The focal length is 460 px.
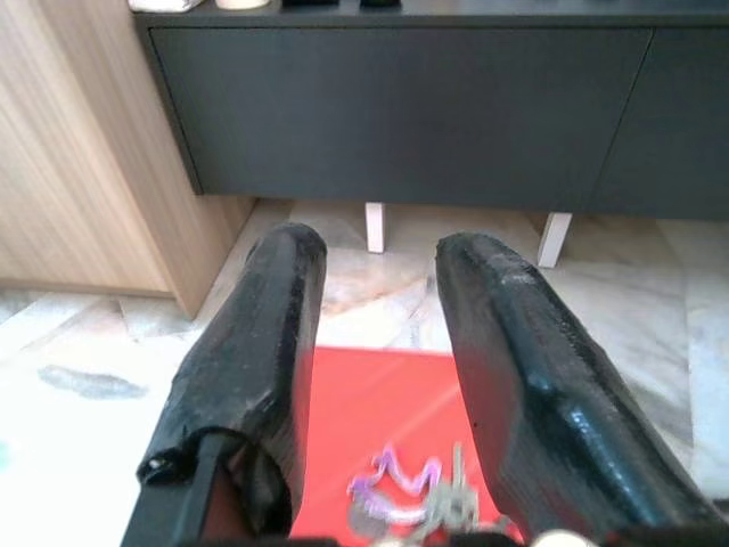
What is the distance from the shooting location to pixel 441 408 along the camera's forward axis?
0.334 metres

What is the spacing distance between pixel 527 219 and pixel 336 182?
1.750 feet

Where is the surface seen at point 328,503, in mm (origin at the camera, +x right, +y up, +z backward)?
(-21, -144, -283)

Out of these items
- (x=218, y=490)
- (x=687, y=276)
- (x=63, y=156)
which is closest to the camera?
(x=218, y=490)

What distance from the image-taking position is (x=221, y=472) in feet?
0.204

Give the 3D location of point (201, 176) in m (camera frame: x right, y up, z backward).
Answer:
(-0.324, 0.184, -0.920)

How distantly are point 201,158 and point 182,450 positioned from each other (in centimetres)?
91.0

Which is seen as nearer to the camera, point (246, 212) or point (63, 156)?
point (63, 156)

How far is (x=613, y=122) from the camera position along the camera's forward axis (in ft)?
2.383

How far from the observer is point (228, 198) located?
109.0 centimetres

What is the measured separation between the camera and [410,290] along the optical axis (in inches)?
39.71

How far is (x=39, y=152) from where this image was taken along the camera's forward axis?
2.392 feet

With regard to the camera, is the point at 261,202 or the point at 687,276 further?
the point at 261,202

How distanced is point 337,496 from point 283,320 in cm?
25.8

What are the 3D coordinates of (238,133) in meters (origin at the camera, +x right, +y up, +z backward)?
(-0.228, 0.246, -0.842)

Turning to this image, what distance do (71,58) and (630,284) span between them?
107.5 cm

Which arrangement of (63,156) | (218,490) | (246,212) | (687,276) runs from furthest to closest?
(246,212) > (687,276) > (63,156) > (218,490)

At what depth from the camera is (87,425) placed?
825 mm

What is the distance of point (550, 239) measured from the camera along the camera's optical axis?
97.2cm

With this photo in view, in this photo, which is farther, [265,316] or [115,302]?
[115,302]

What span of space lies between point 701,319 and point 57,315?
1351 mm

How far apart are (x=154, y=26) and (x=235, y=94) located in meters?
0.152

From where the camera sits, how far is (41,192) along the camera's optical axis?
792mm
